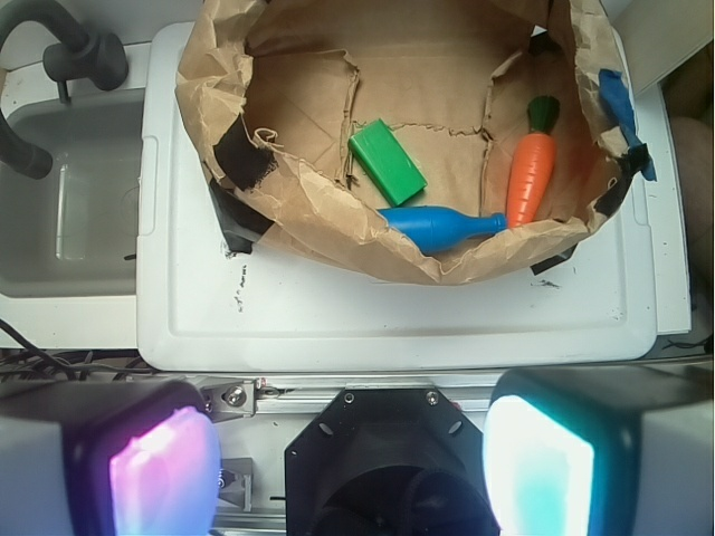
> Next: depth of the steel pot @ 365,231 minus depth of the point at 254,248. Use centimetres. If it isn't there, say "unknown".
unknown
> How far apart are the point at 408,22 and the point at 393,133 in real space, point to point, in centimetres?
Roughly 9.3 cm in a straight line.
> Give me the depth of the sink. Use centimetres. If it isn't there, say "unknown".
It's about 34.4 cm away.
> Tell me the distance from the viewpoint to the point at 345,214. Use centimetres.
Maybe 17.0 cm.
